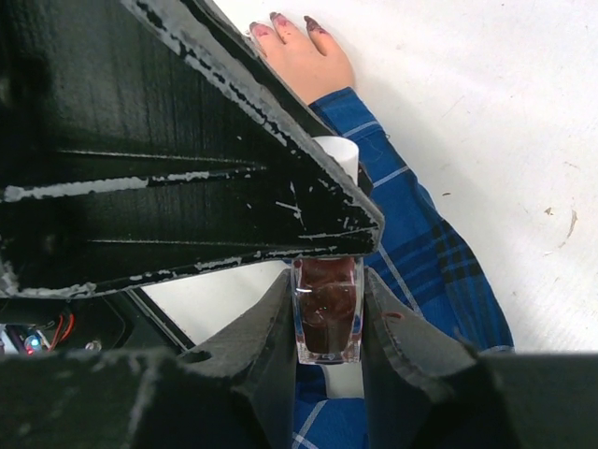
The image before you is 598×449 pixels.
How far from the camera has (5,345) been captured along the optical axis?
41.0 centimetres

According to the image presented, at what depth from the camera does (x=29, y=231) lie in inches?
3.21

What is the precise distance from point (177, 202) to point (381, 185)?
18.6cm

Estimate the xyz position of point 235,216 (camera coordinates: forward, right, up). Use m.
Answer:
(0.094, -0.014, 0.002)

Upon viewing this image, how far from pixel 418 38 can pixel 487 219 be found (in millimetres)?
171

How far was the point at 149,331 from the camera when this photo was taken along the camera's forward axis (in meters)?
0.363

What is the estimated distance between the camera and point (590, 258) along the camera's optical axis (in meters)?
0.237

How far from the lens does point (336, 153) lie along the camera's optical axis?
0.100m

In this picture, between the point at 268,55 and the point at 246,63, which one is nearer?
the point at 246,63

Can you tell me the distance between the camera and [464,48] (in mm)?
316

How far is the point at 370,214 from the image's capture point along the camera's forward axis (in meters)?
0.100

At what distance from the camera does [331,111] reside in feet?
0.955

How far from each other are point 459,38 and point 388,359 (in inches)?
12.85

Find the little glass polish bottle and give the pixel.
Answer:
(328,327)

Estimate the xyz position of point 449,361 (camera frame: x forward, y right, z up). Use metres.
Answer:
(0.067, 0.026, -0.024)

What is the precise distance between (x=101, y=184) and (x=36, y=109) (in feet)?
0.054

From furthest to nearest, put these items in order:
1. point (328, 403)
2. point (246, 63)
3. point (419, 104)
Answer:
point (419, 104) > point (328, 403) > point (246, 63)

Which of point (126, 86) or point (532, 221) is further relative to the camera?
point (532, 221)

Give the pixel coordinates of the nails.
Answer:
(274, 16)
